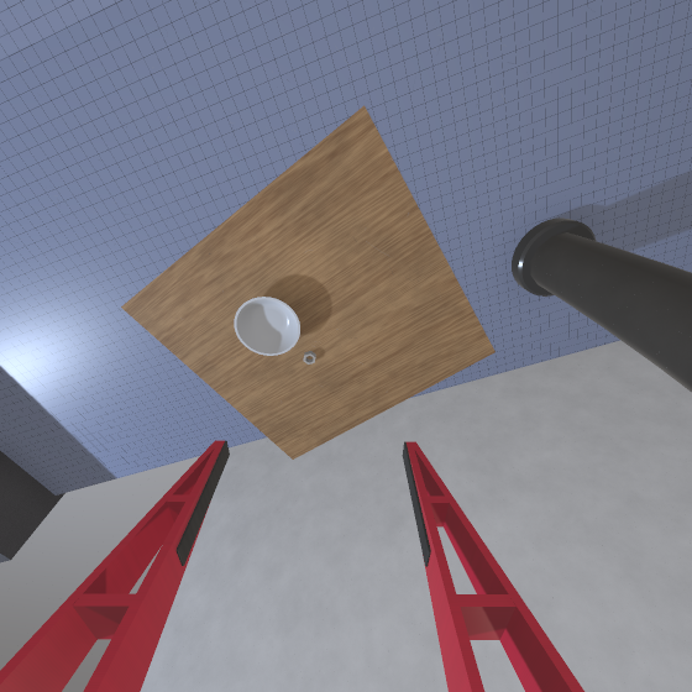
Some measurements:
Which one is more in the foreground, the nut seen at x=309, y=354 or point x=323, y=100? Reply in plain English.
Point x=323, y=100, by the look of it.
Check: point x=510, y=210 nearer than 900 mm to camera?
Yes
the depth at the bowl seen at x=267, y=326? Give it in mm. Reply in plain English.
It's about 432 mm away.
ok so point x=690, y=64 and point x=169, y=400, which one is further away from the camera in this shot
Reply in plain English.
That would be point x=169, y=400.
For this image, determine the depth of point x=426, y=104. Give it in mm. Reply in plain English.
The depth is 323 mm.
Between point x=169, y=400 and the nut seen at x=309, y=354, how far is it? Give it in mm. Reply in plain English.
Close to 232 mm.
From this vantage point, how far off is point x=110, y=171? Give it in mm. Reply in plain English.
Depth: 343 mm.
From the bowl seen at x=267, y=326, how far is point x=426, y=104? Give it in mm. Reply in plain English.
My estimate is 302 mm.
